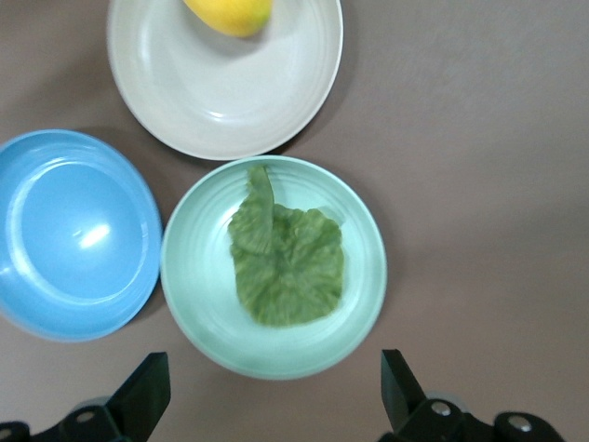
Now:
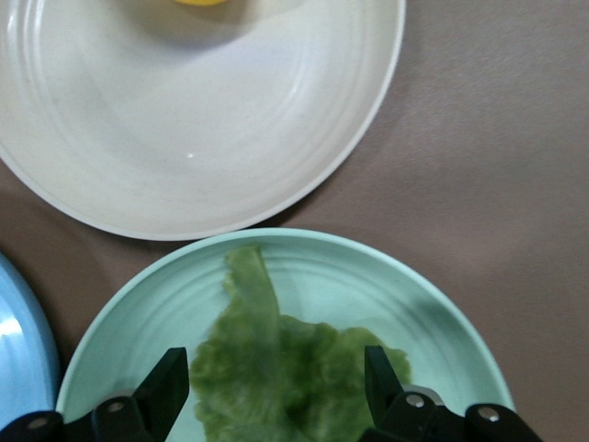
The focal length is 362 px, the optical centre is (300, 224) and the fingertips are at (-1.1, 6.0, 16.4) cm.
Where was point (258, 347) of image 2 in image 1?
[263, 218]
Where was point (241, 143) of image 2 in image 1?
[257, 110]
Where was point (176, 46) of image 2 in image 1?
[223, 54]
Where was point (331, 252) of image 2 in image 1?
[302, 170]
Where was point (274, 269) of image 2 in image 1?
[272, 179]
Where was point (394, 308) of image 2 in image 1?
[334, 202]
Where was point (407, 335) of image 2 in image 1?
[340, 216]
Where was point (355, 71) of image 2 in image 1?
[318, 74]
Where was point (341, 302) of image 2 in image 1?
[307, 198]
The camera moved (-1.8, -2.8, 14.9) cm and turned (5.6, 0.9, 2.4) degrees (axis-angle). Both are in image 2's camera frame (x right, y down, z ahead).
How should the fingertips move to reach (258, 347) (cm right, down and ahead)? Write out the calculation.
Same point in image 1: (263, 218)
Lens distortion: small
With the camera's turn undone = (263, 218) rotated by (-5.6, -0.9, -2.4) degrees = (258, 255)
Shift in y = 255 - 347 = -92 px
Pixels from centre = 255 - 224 = 31 px
Depth = (focal length × move down - pixels from centre × move ahead) / shift = (362 × (-2.8) - 31 × 14.9) / (-92) = (-1013.6 - 461.9) / (-92) = -1475.5 / (-92) = 16.0 cm
Right of the camera = (x - centre x) × depth / focal length = (258 - 300) × 16.0 / 362 = -1.9 cm
Down from the camera = (y - centre y) × depth / focal length = (347 - 224) × 16.0 / 362 = 5.4 cm
From the fingertips = (right, down, depth) - fingertips = (-1.9, 5.4, 16.0) - (-1.1, 6.0, 16.4) = (-0.8, -0.6, -0.4) cm
Is that point where the fingertips would close? yes
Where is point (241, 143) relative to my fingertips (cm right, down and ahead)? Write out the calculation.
Same point in image 1: (257, 110)
Lens distortion: small
With the camera's turn undone = (257, 110) rotated by (-5.6, -0.9, -2.4) degrees = (248, 150)
Shift in x = 248 - 241 = 7 px, too small to triangulate
Depth by eye ≈ 16.5 cm
Right of the camera = (x - centre x) × depth / focal length = (241 - 300) × 16.5 / 362 = -2.7 cm
Down from the camera = (y - centre y) × depth / focal length = (143 - 224) × 16.5 / 362 = -3.7 cm
From the fingertips = (right, down, depth) - fingertips = (-2.7, -3.7, 16.5) - (-1.1, 6.0, 16.4) = (-1.6, -9.7, 0.1) cm
Is that point where the fingertips would close? no
